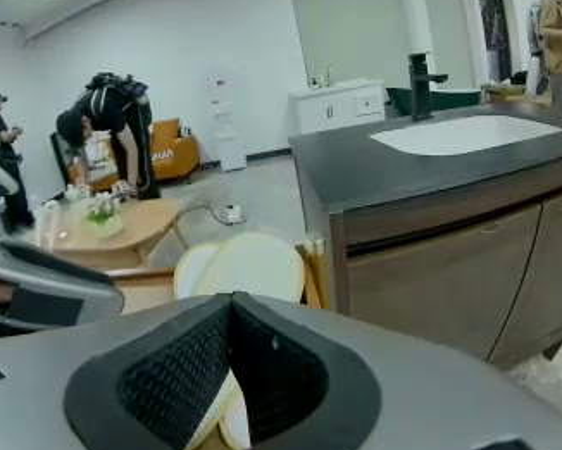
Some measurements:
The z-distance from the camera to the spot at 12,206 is 215.1 cm.
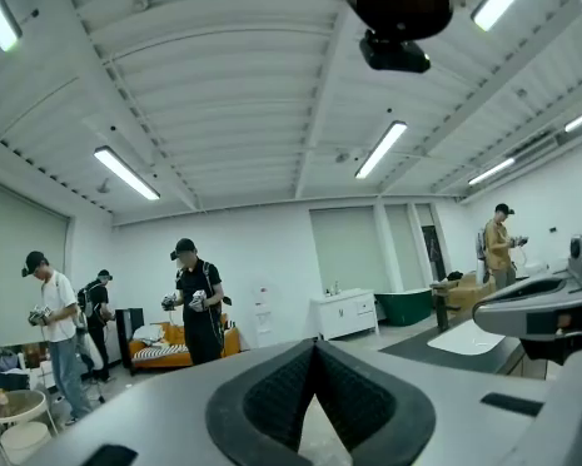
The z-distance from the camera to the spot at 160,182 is 258.9 cm.
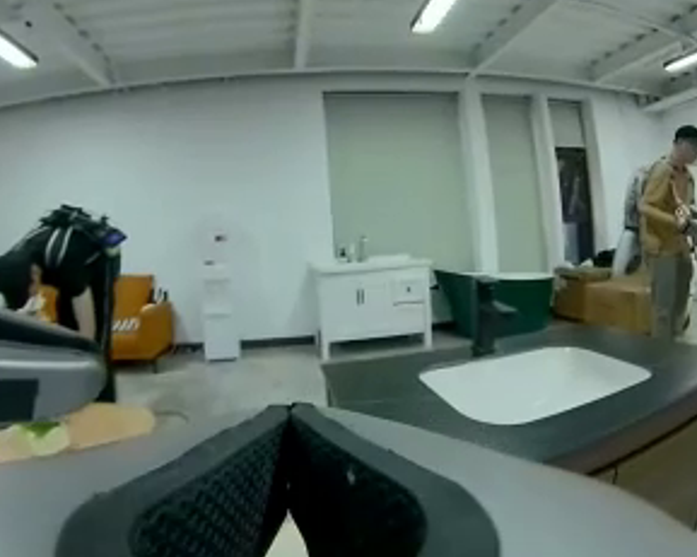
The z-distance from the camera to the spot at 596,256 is 360.5 cm.
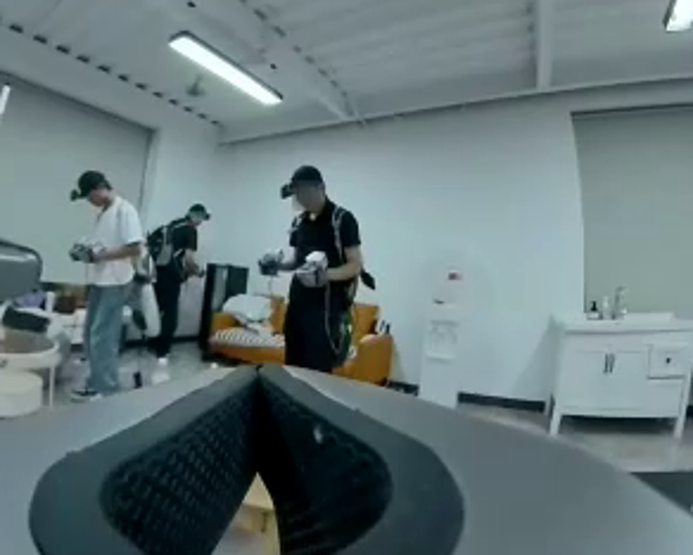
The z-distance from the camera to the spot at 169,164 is 362.6 cm.
